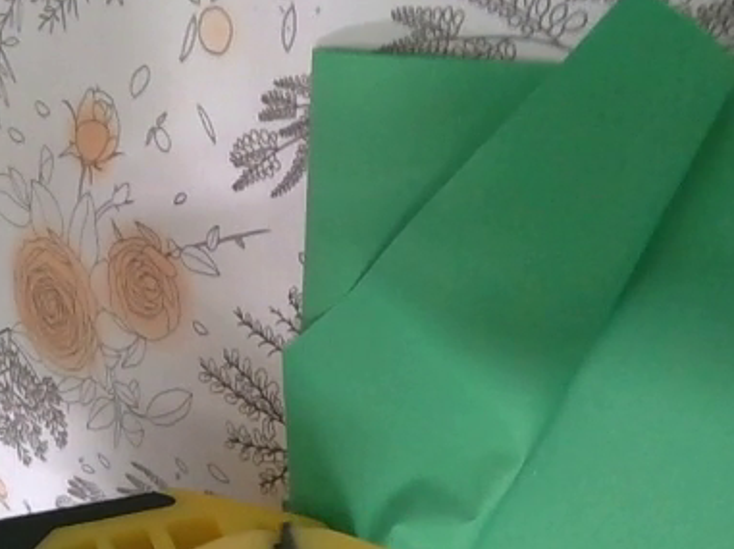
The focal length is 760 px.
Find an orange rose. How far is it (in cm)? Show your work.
Pixel: (56, 305)
Opposite edges: (48, 235), (62, 367)
Size in pixels = √((62 − 48)² + (367 − 235)²) = 133 px
True size ≈ 3.9 cm
Depth = focal length × true size / size in pixels = 760 × 3.9 / 133 = 22.3 cm
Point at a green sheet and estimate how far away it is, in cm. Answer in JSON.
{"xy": [582, 366], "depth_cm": 11.6}
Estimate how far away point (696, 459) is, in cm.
10.9
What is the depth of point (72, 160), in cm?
19.0
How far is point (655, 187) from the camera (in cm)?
9.8
